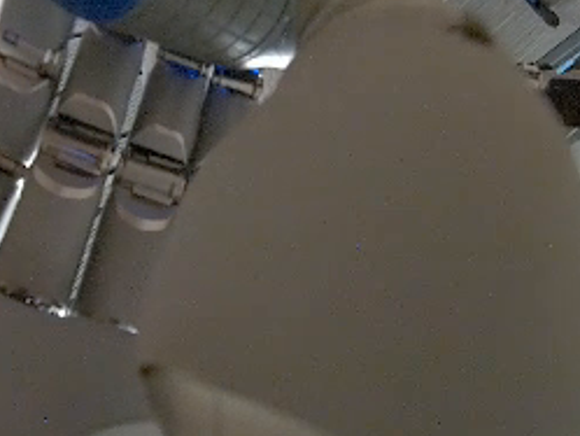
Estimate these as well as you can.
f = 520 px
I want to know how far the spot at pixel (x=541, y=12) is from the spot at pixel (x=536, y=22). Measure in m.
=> 0.029 m.
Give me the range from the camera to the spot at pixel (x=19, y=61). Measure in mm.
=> 96 mm.
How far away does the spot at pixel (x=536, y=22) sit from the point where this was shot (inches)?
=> 75.2 in.
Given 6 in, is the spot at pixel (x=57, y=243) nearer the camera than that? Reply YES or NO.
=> YES.
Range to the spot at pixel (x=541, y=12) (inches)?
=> 74.5 in.
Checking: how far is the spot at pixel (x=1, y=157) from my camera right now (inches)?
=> 3.8 in.
